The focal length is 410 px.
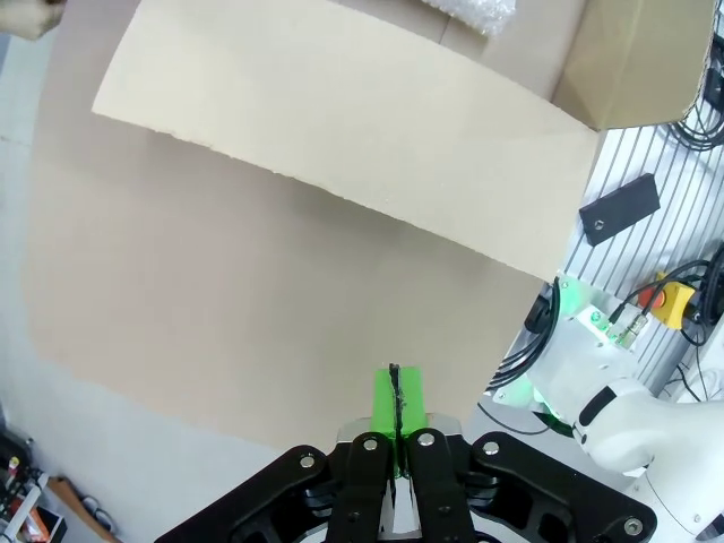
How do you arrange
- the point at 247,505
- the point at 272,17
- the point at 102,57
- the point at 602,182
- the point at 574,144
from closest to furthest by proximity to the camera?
the point at 247,505
the point at 272,17
the point at 574,144
the point at 102,57
the point at 602,182

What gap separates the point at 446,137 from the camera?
0.248 m

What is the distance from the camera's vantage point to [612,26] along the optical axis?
0.254 meters

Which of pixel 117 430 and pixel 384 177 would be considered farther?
pixel 117 430

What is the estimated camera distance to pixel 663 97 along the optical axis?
0.178 meters

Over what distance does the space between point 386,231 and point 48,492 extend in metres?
2.754

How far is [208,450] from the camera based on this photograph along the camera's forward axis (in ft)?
5.139

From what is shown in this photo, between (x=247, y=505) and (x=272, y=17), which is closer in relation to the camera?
(x=247, y=505)

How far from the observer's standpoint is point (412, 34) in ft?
0.771

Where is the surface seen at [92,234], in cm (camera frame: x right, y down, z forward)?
(-29.0, -4.4, 38.5)

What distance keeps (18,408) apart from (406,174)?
7.734 ft

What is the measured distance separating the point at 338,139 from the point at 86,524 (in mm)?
2831

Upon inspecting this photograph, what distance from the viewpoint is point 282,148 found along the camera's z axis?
237 mm

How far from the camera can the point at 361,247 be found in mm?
399

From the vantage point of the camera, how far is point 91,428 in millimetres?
1553

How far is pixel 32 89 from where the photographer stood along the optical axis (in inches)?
41.57

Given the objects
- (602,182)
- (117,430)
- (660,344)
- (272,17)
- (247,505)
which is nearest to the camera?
(247,505)

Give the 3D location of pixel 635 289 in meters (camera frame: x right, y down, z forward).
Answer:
(0.476, 0.025, 0.590)

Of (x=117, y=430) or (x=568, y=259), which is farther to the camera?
(x=117, y=430)

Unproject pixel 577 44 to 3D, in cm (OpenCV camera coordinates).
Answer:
(21.6, -22.5, 31.6)

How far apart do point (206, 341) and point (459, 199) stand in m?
0.318

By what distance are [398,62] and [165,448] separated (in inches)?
72.23

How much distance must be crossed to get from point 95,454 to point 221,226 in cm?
194.4
